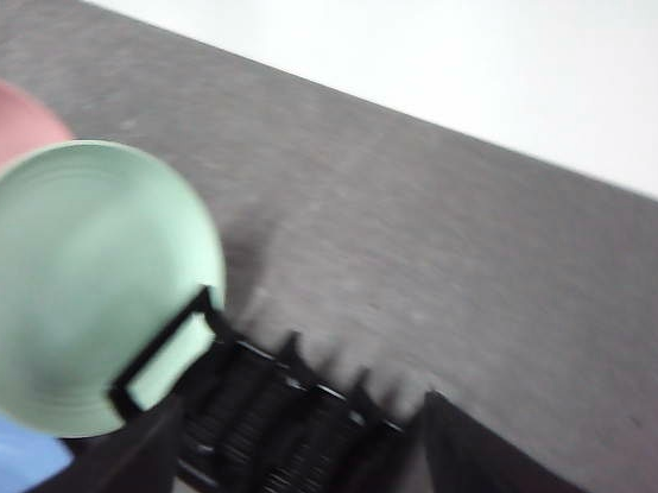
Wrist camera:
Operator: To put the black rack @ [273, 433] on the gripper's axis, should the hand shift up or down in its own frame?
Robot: down
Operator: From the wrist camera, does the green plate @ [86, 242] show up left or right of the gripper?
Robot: left
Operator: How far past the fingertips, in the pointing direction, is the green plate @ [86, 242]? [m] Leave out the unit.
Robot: 0.263
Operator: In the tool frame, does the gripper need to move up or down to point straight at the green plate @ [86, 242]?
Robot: down
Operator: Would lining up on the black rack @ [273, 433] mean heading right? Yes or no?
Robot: no
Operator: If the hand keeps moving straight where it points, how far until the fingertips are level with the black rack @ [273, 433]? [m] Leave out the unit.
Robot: 0.209
